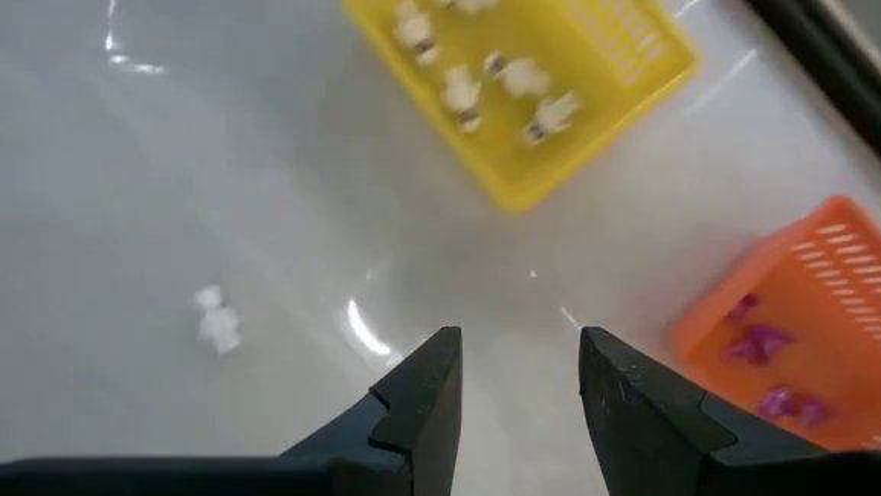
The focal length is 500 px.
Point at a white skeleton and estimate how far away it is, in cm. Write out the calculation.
Position in the image: (463, 90)
Opposite edges: (461, 66), (461, 127)
Size in pixels = 127 − 66 = 61 px
Actual size ≈ 3.2 cm
Distance = focal length × actual size ÷ size in pixels = 500 × 3.2 ÷ 61 = 26.2 cm
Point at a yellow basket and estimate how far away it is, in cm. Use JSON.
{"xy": [616, 54], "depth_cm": 25.9}
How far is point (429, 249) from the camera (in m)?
0.273
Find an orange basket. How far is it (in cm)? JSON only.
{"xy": [880, 356], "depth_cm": 28.3}
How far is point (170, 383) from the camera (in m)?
0.266
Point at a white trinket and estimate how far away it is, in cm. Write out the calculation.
Position in the image: (527, 81)
Opposite edges: (496, 52), (540, 95)
Size in pixels = √((540 − 496)² + (95 − 52)²) = 62 px
Actual size ≈ 3.2 cm
Distance = focal length × actual size ÷ size in pixels = 500 × 3.2 ÷ 62 = 25.8 cm
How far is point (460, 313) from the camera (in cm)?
27.4
